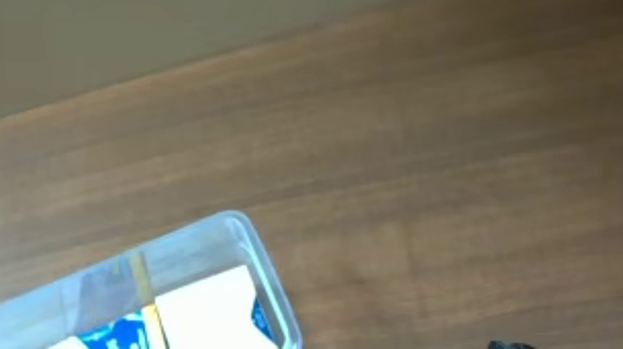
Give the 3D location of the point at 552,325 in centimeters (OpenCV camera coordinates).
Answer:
(16.7, 10.6, 52.4)

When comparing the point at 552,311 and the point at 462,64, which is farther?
the point at 462,64

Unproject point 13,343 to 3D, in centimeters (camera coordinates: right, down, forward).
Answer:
(-24.4, 14.1, 51.9)

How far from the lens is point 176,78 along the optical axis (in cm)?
76.9

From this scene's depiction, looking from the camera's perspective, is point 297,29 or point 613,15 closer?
point 613,15

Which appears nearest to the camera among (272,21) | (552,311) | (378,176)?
(552,311)

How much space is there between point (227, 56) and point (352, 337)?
378mm

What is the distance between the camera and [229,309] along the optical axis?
0.519 metres

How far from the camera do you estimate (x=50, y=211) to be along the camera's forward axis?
0.672m

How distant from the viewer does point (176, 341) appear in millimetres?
510

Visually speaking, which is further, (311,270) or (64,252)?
(64,252)

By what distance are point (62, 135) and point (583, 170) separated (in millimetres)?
530

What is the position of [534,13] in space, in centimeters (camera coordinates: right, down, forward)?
(22.3, -16.8, 72.7)

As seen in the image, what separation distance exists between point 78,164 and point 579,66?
20.16 inches

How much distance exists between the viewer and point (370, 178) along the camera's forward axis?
2.067ft

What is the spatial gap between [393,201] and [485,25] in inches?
9.44

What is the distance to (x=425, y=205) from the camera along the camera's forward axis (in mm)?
604

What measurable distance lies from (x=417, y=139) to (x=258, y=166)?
15.2 cm

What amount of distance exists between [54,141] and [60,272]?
187mm

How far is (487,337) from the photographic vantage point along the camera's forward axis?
0.525 metres

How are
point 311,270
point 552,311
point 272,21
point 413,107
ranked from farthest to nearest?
1. point 272,21
2. point 413,107
3. point 311,270
4. point 552,311

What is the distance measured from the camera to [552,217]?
57.8 centimetres

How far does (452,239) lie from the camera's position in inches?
22.76
